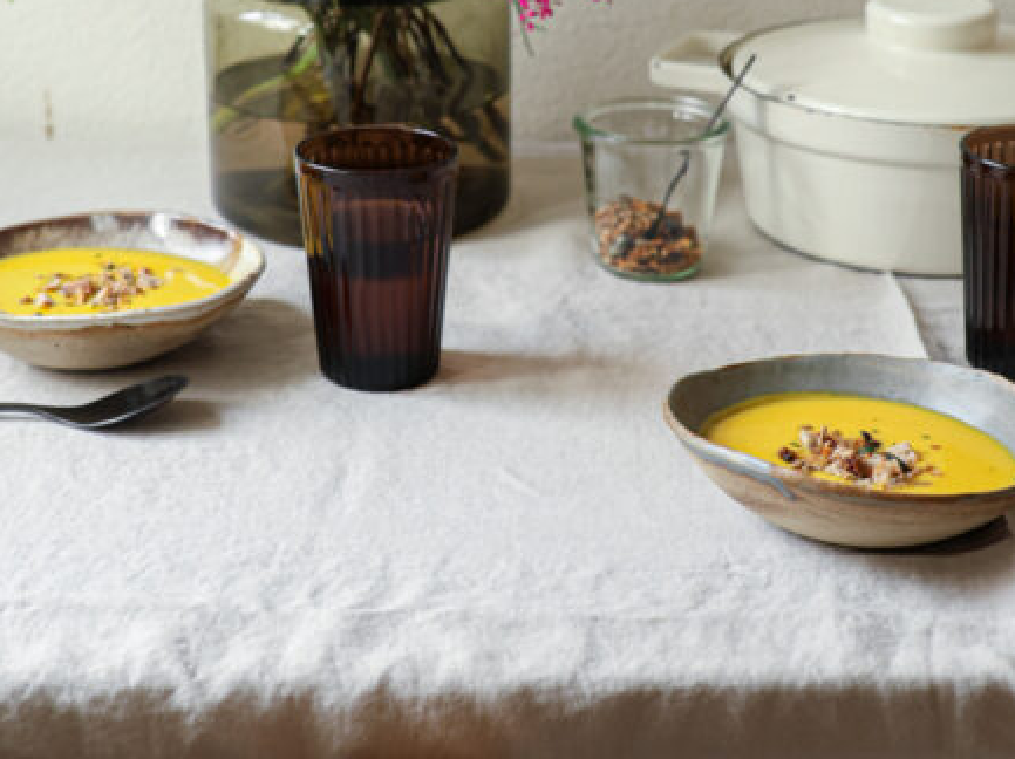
- What's the actual width across the glass vase at (350, 85)? Answer in a sentence.
- The glass vase at (350, 85) is approximately 0.17m in width.
- Looking at this photo, what's the depth of the pot lid? Answer in a sentence.
- The estimated depth of the pot lid from the camera is 1.49m.
- Q: distance between the pot lid at (934, 62) and the white ceramic pot at (908, 115)? Answer in a sentence.
- distance from the pot lid at (934, 62) to the white ceramic pot at (908, 115) is roughly 0.06m
- Looking at this photo, what's the depth of the glass vase at (350, 85)? Answer in a sentence.
- Seen from the camera, the glass vase at (350, 85) lies at a depth of 1.49m.
